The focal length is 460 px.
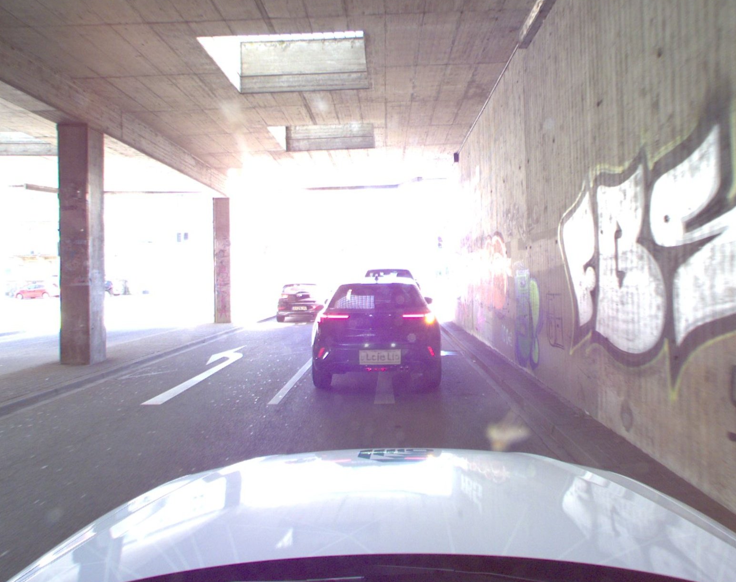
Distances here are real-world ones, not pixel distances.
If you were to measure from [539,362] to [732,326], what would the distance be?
3.63 m

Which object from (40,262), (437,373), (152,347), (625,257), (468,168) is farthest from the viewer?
(40,262)

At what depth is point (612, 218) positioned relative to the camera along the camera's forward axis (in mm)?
4070

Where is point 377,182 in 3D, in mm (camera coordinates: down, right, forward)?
(-3822, 399, 16281)

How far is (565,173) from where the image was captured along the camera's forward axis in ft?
16.7

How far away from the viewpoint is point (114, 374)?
7709 millimetres

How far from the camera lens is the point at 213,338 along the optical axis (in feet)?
39.2

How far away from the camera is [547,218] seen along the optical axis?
5.75 metres

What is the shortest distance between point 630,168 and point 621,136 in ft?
1.10

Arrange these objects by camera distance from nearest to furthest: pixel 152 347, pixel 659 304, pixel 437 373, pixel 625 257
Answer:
pixel 659 304, pixel 625 257, pixel 437 373, pixel 152 347

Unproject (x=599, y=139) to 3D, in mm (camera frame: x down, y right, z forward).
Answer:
(-1423, 2225, 4250)

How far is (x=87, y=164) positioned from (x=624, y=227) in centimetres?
825

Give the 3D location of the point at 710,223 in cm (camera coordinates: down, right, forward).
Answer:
(-42, 218, 280)

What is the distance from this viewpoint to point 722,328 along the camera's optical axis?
273 centimetres

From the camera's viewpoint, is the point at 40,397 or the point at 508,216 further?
the point at 508,216

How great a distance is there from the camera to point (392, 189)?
670 inches

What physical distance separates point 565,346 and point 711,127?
120 inches

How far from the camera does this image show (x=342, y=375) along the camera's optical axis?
5831mm

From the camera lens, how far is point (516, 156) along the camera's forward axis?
696 centimetres

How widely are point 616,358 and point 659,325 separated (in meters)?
0.77

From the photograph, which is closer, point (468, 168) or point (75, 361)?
point (75, 361)

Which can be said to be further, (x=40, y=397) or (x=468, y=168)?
(x=468, y=168)

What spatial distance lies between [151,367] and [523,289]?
20.8 feet
